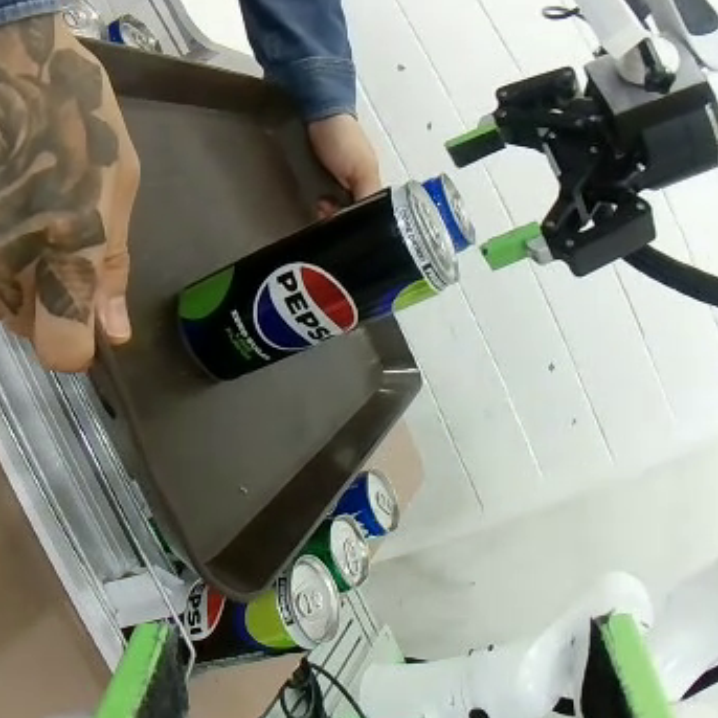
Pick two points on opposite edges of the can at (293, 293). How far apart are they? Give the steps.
Real span ≈ 15.3 cm
Endpoints: (184, 343), (445, 225)
Apparent span = sqrt((445 - 184)^2 + (343 - 225)^2) = 286 px
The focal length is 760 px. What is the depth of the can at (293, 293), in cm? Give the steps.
Depth = focal length * real span / apparent span = 760 * 15.3 / 286 = 40.7 cm
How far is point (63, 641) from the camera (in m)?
0.447
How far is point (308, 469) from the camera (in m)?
0.490
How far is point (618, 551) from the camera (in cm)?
175.6
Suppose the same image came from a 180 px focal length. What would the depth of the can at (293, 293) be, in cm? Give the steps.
Depth = focal length * real span / apparent span = 180 * 15.3 / 286 = 9.6 cm
